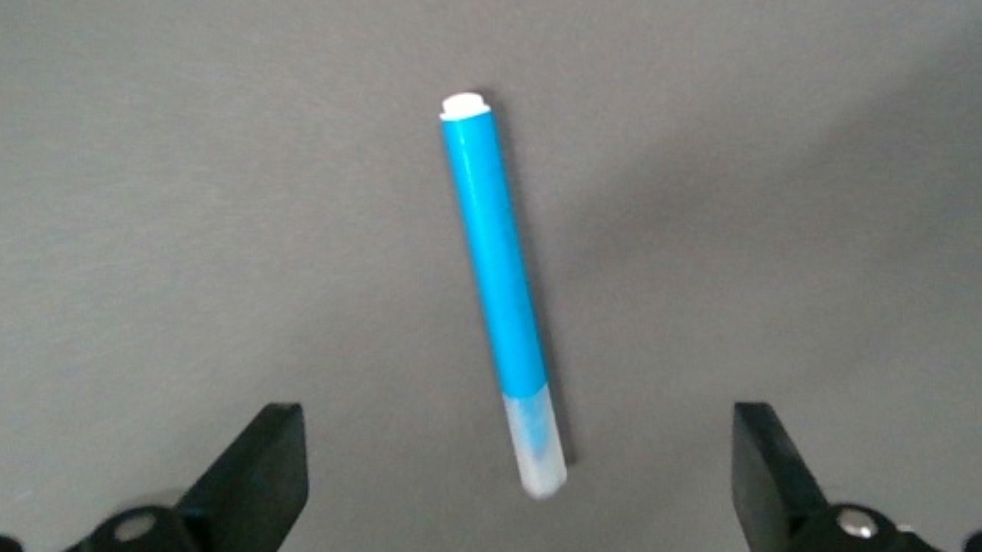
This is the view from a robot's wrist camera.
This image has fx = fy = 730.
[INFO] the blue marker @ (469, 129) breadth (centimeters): 1.5
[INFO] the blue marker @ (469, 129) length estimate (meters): 0.135
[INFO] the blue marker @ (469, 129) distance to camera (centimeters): 21.7
